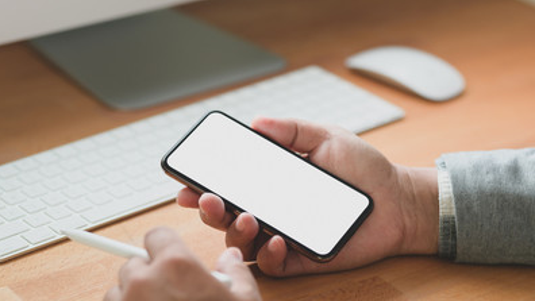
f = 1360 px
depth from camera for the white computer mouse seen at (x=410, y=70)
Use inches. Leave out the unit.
47.5
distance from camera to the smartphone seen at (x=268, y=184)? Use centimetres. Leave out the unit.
95.6
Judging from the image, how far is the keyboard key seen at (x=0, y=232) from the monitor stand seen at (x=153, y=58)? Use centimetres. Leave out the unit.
32.6
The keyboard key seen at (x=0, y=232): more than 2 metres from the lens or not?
No
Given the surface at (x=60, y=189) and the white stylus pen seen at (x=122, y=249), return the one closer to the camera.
white stylus pen seen at (x=122, y=249)
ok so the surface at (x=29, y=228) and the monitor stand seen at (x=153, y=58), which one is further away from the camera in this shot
monitor stand seen at (x=153, y=58)
